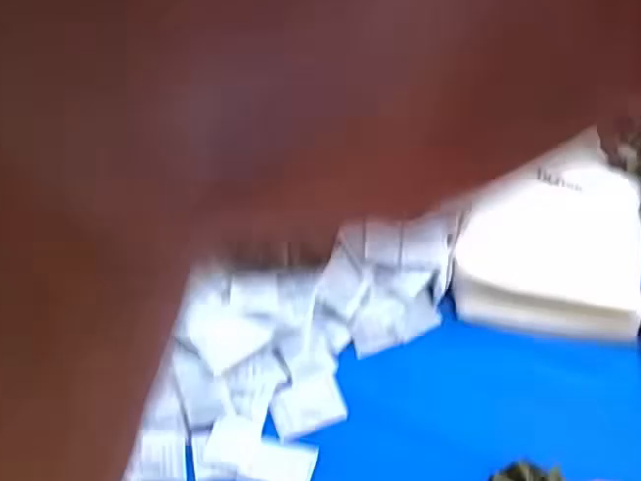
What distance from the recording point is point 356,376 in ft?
1.35

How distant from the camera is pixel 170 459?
0.37 meters

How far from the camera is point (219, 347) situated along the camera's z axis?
1.317 ft

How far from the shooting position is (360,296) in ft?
1.40

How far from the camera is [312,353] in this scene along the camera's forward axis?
0.42 meters

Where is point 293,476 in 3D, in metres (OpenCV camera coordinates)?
(-0.023, 0.150, 0.369)

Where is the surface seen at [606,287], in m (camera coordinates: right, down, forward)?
(0.207, 0.035, 0.404)

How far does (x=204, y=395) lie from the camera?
38.7cm

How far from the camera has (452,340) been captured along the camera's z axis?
42.5 cm

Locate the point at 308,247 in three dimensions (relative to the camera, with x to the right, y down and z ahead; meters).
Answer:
(-0.008, 0.004, 0.408)

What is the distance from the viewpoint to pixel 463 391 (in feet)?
1.32

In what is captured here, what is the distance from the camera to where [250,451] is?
14.93 inches
